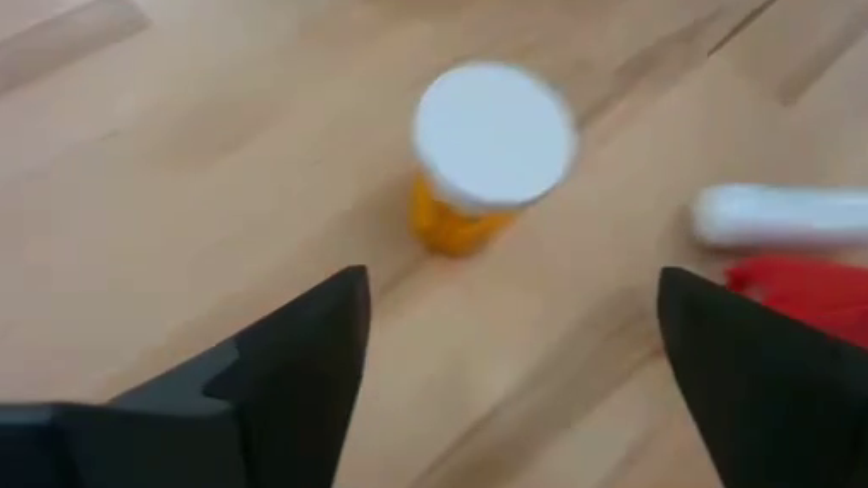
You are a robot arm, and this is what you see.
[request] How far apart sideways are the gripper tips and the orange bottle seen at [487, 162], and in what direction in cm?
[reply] left by 0.4 cm
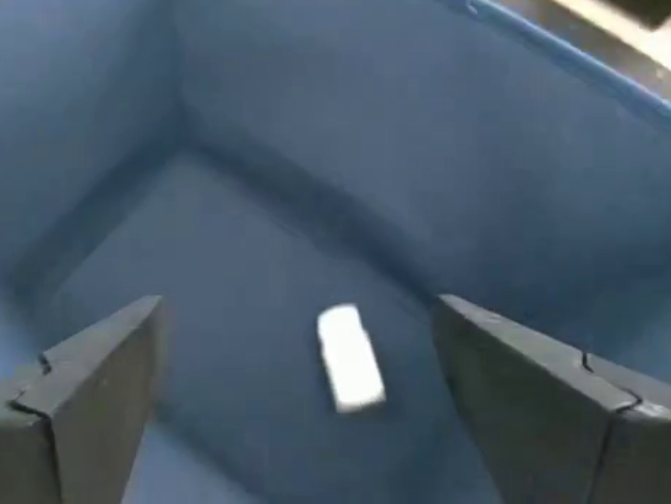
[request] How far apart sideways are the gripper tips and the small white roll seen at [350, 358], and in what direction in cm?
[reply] right by 5.9 cm
